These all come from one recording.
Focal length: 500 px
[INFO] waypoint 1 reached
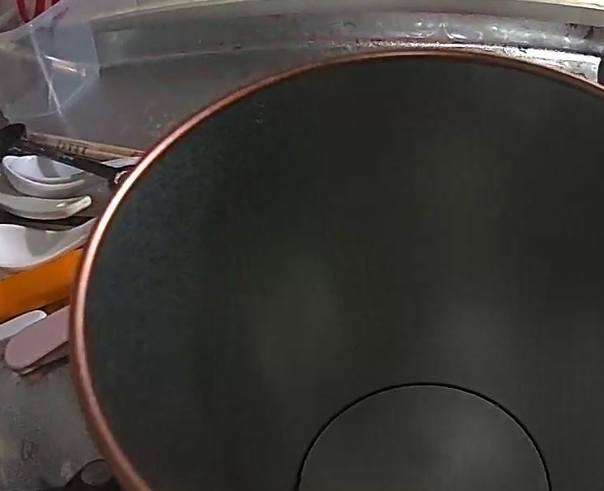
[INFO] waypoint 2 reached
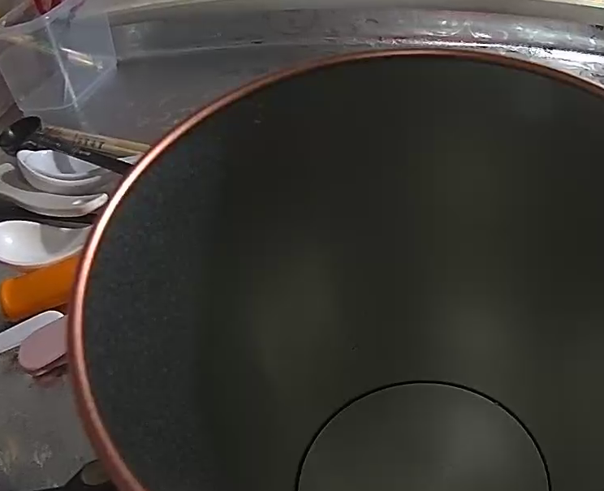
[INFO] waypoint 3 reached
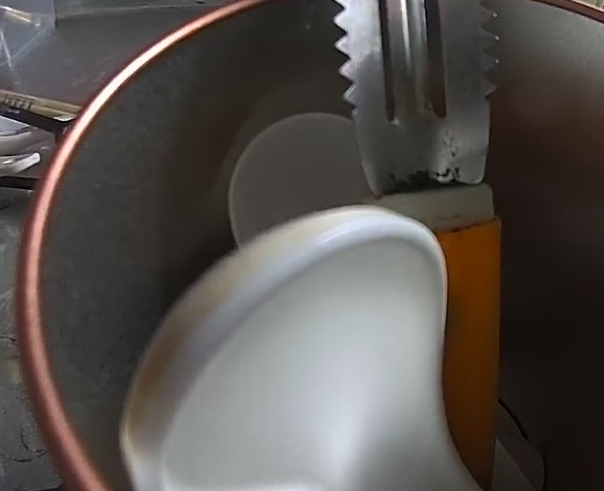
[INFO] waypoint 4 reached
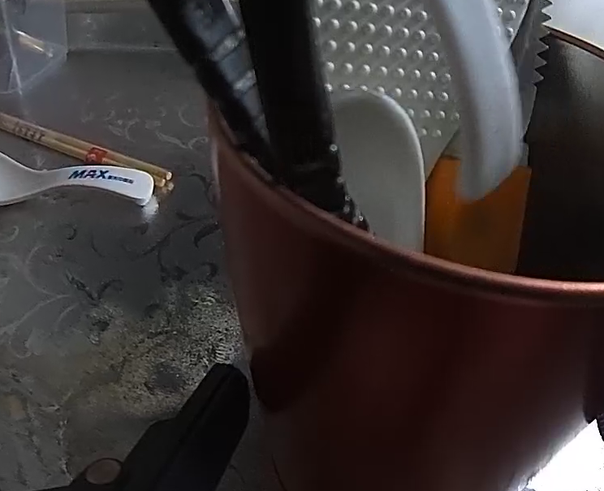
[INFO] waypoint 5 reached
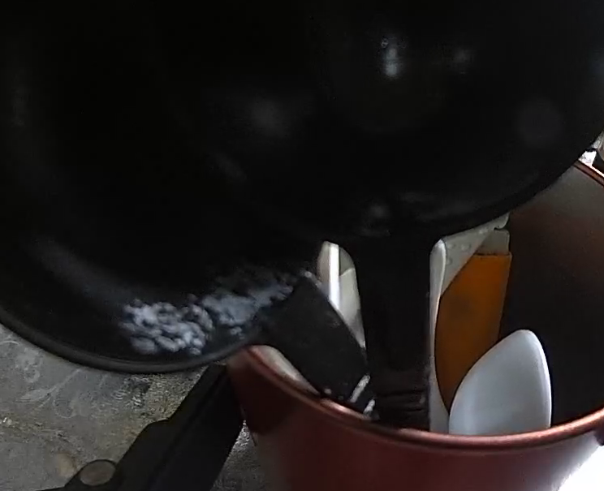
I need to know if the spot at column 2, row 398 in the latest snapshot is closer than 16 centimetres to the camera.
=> no
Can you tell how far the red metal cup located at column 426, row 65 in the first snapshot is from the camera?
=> 8.0 centimetres or so.
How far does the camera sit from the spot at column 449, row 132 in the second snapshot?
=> I'd say 8.8 centimetres.
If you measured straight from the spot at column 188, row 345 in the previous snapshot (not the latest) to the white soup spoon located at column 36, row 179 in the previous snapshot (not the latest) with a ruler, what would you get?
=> Straight line: 13.9 centimetres.
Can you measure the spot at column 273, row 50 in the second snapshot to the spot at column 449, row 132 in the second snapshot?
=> I'd say 34.7 centimetres.
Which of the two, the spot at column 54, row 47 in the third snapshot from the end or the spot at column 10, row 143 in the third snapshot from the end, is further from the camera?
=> The spot at column 54, row 47 in the third snapshot from the end, I'd say.
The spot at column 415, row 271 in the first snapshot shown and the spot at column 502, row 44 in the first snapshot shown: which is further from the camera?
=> The spot at column 502, row 44 in the first snapshot shown is further away.
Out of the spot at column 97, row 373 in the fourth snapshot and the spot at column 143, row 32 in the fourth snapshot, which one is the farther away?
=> The spot at column 143, row 32 in the fourth snapshot lies farther out.
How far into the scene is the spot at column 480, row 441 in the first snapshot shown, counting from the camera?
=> Close to 13.5 centimetres.
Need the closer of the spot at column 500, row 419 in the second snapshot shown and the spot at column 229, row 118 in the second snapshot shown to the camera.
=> The spot at column 229, row 118 in the second snapshot shown, I think.
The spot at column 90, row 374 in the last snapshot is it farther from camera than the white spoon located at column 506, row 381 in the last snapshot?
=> yes
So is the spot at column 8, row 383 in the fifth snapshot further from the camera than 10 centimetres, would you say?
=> yes
